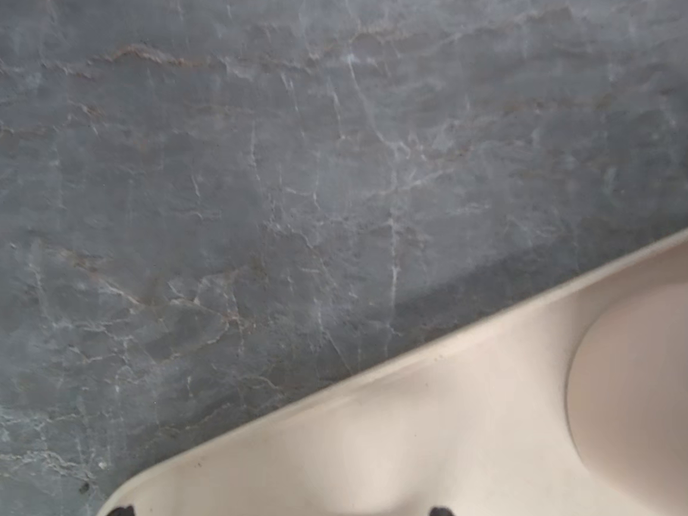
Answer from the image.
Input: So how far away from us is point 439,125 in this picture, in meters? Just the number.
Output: 0.167
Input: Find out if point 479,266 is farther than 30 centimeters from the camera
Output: No
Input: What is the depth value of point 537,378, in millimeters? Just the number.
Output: 163
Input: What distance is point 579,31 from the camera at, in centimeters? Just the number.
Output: 18.0
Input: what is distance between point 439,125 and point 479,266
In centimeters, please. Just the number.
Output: 5.3
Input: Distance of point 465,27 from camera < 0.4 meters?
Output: Yes
